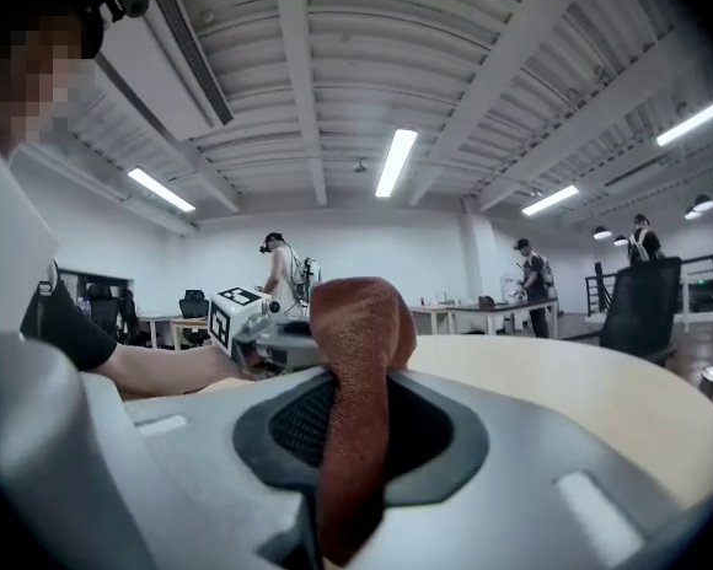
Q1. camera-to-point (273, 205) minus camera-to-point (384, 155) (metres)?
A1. 0.92

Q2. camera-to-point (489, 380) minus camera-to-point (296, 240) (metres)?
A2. -3.03

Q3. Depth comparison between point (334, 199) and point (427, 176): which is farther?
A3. point (334, 199)

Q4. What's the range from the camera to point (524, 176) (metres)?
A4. 2.13

